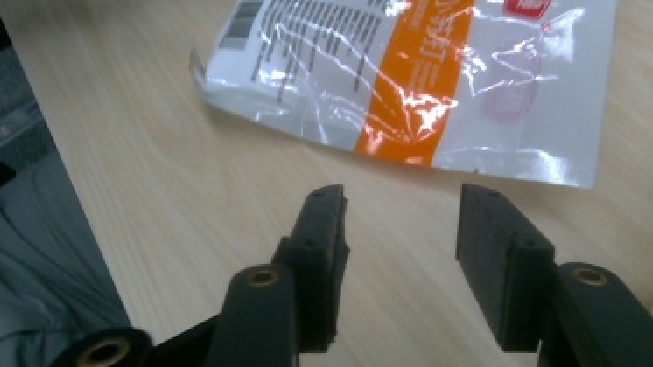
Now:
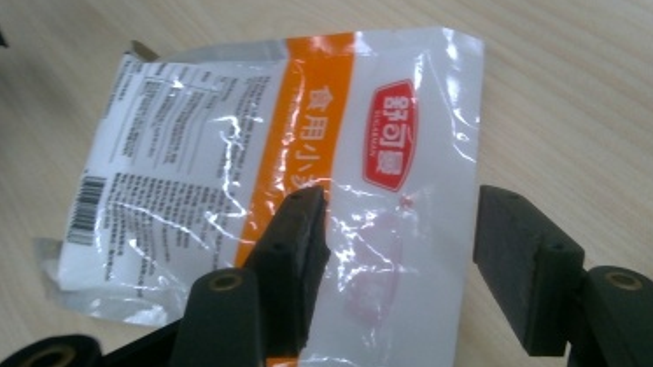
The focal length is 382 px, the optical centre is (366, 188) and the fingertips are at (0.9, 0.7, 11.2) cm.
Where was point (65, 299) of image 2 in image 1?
[207, 98]
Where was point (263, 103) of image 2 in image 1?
out of view
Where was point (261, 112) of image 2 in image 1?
out of view
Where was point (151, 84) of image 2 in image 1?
out of view
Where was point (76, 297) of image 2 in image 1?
[214, 101]
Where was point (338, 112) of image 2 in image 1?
out of view
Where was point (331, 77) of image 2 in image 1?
out of view
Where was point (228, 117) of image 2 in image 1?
out of view
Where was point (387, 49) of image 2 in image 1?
out of view
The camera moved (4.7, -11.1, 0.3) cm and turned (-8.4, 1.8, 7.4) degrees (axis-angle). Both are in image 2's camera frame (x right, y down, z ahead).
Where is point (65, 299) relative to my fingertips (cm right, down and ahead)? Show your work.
In image 1: (207, 98)
Lens distortion: small
Corrected for the turn = (207, 98) rotated by (8.4, -1.8, -7.4) degrees = (171, 58)
Shift in y = 58 - 299 = -241 px
Pixels from centre = 58 - 188 = -130 px
Depth = (focal length × move down - pixels from centre × move ahead) / shift = (382 × (-11.1) - (-130) × 0.3) / (-241) = (-4240.2 - (-39)) / (-241) = -4201.2 / (-241) = 17.4 cm
Right of the camera ≈ -13.9 cm
Down from the camera ≈ 5.1 cm
Offset = (right, down, depth) - fingertips = (-13.9, 5.1, 17.4) - (0.9, 0.7, 11.2) = (-14.8, 4.4, 6.2) cm
If I closed now, would that point be between the fingertips? no
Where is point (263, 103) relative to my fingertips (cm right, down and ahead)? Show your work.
In image 1: out of view, so can't triangulate
Estimated depth ≈ 17.7 cm
Right of the camera = (x - centre x) × depth / focal length = (263 - 366) × 17.7 / 382 = -4.8 cm
Down from the camera = (y - centre y) × depth / focal length = (103 - 188) × 17.7 / 382 = -3.9 cm
Offset = (right, down, depth) - fingertips = (-4.8, -3.9, 17.7) - (0.9, 0.7, 11.2) = (-5.7, -4.6, 6.5) cm
If I closed now, would that point be between the fingertips? no
